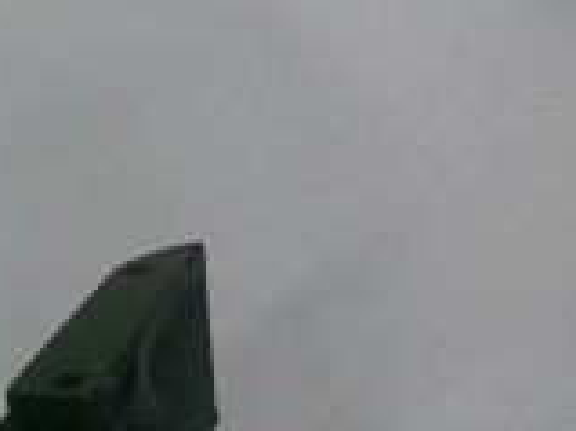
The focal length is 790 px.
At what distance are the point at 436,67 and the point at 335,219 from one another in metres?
0.066

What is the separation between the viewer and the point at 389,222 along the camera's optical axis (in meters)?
0.197

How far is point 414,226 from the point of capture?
198 millimetres

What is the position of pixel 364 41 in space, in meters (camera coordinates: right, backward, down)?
(0.023, -0.232, -0.050)

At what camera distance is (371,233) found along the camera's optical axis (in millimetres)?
195

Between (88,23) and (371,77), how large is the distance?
7.6 centimetres

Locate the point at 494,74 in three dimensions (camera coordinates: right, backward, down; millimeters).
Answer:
(62, -235, -42)

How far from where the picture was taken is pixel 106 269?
177 millimetres

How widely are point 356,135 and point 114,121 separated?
6.2 centimetres

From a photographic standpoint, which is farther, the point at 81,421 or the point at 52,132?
the point at 52,132

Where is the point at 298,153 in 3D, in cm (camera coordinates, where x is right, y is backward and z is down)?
(0.3, -20.5, -1.5)

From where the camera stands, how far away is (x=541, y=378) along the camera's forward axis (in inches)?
7.06

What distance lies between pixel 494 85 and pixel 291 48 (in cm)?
6.1

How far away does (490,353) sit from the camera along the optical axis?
181mm

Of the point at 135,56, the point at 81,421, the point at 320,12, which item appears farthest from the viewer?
the point at 320,12

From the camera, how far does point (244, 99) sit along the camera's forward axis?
0.212m

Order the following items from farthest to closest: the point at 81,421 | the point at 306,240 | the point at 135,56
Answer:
1. the point at 135,56
2. the point at 306,240
3. the point at 81,421

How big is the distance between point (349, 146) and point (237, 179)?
32mm

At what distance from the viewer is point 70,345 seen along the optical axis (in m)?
0.081

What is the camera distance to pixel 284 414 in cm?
16.5

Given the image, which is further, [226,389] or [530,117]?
[530,117]

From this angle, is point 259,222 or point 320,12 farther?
point 320,12

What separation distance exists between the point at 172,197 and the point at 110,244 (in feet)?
0.062
